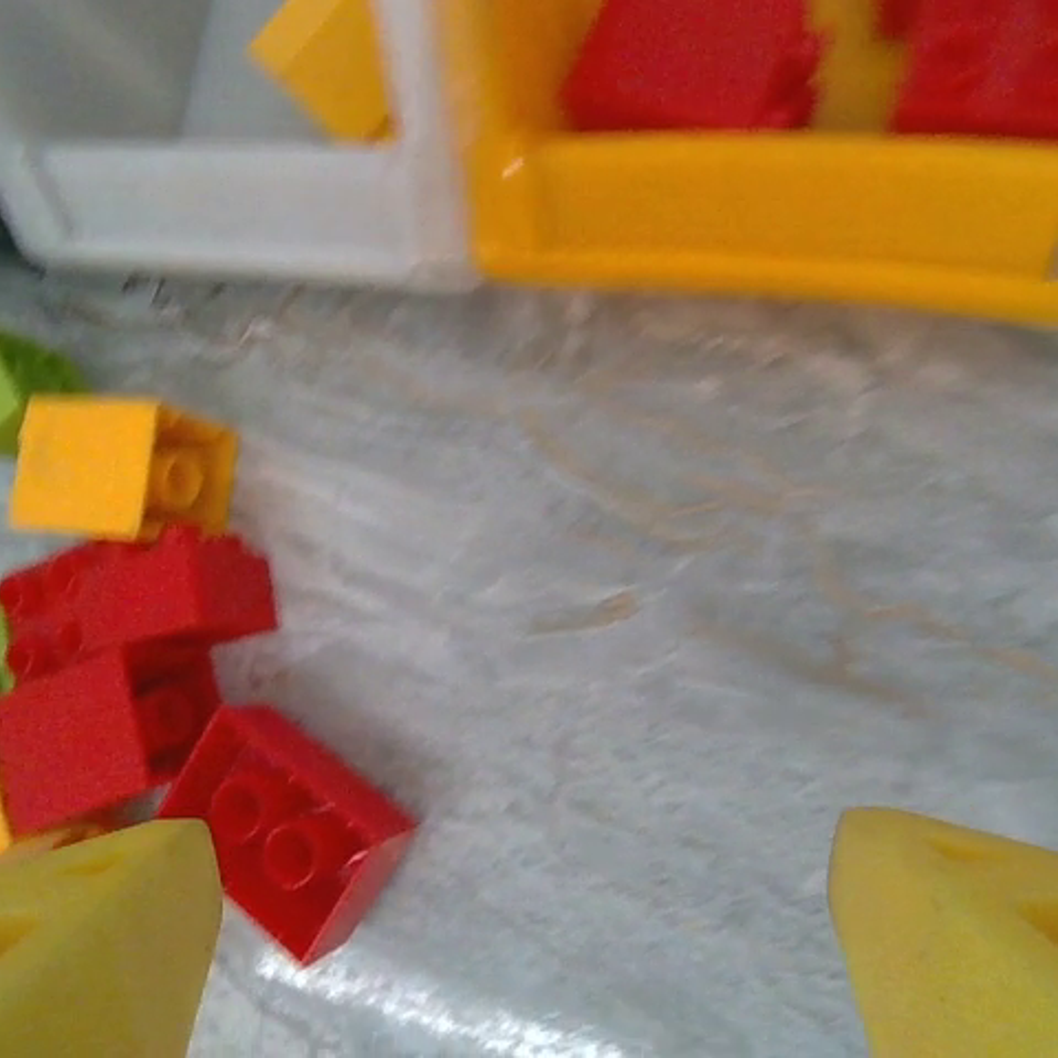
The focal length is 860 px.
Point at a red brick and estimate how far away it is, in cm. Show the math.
Pixel: (281, 827)
Endpoints: (187, 760), (371, 900)
Size in the image = sqrt((371 - 187)**2 + (900 - 760)**2) = 231 px
True size ~ 5.0 cm
Depth = focal length * true size / size in the image = 860 * 5.0 / 231 = 18.6 cm
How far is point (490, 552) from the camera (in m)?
0.198
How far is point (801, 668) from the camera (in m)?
0.174
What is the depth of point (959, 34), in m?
0.141
